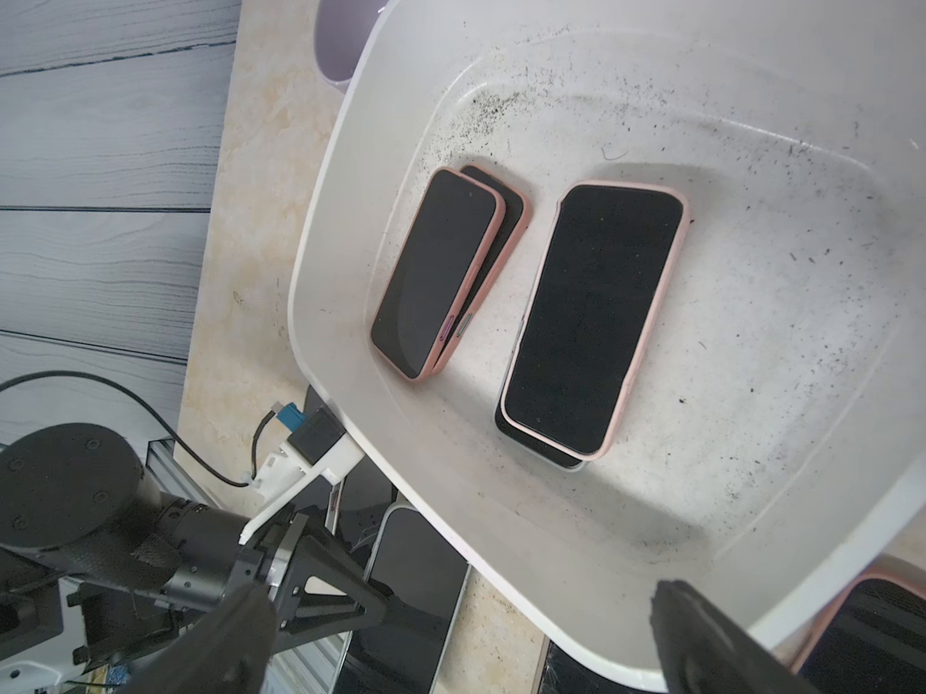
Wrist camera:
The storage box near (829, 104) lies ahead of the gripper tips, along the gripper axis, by 0.16 metres.
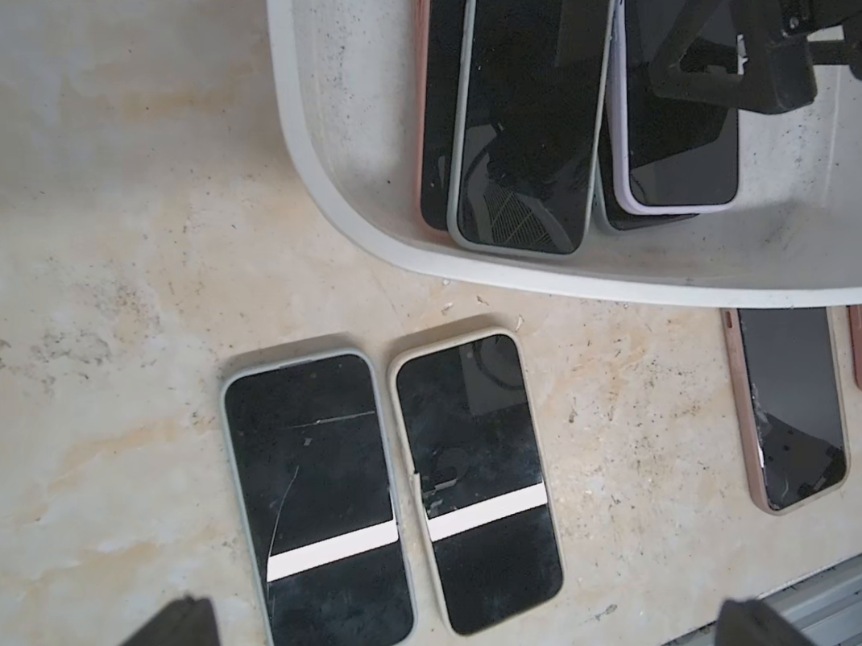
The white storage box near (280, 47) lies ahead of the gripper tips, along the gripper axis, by 0.14 metres.
